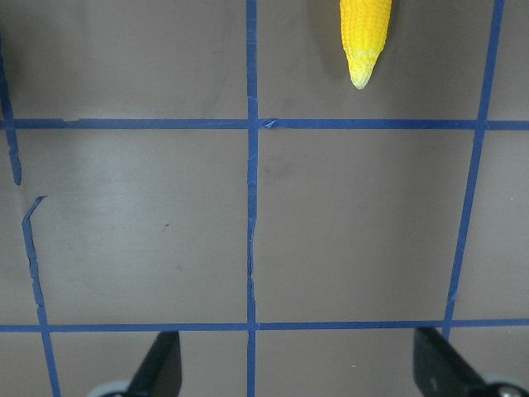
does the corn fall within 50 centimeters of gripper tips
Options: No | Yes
Yes

